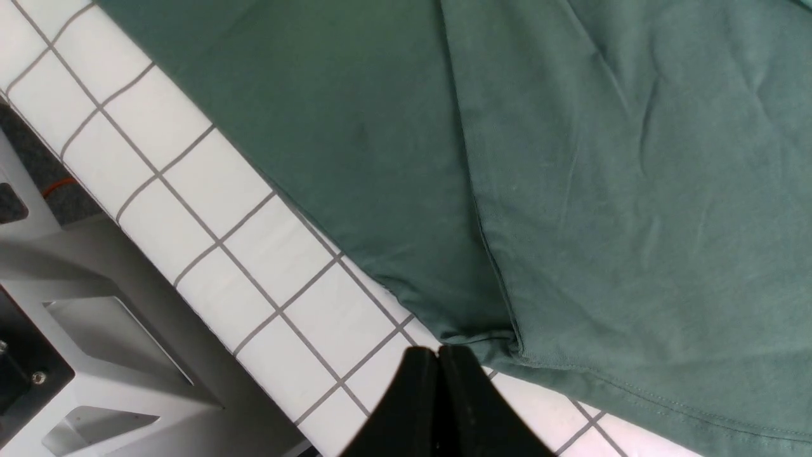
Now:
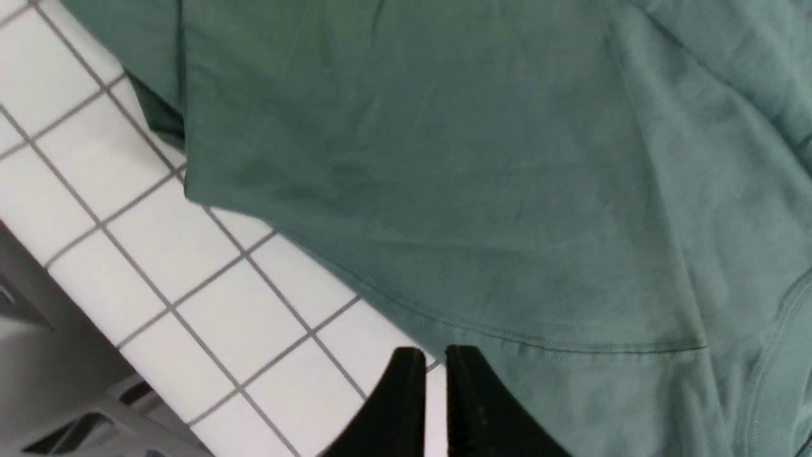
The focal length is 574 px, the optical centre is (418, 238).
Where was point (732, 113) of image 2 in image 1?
out of view
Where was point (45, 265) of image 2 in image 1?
[234, 351]
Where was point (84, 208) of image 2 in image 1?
[264, 298]
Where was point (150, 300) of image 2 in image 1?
[322, 374]
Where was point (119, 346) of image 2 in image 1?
[299, 417]
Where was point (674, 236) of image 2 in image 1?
out of view
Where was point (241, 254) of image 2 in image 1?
[395, 328]
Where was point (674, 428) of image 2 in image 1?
out of view
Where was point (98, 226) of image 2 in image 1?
[276, 312]
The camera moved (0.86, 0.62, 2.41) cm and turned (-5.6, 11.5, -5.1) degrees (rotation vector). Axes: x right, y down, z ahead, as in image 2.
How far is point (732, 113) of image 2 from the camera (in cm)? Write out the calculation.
In image 1: out of view, so can't triangulate
Estimated depth: about 28.3 cm
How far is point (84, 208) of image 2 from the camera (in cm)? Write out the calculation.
In image 1: (264, 298)
Lens distortion: small
With the camera's turn undone = (264, 298) rotated by (5.6, -11.5, 5.1) degrees = (130, 224)
Parallax in x = 130 - 84 = 46 px
Pixels from centre = 130 - 418 = -288 px
Depth = (focal length * move right - pixels from centre * move ahead) / parallax = (574 * 0.86 - (-288) * 2.41) / 46 = (493.64 - (-694.08)) / 46 = 1187.72 / 46 = 25.8 cm
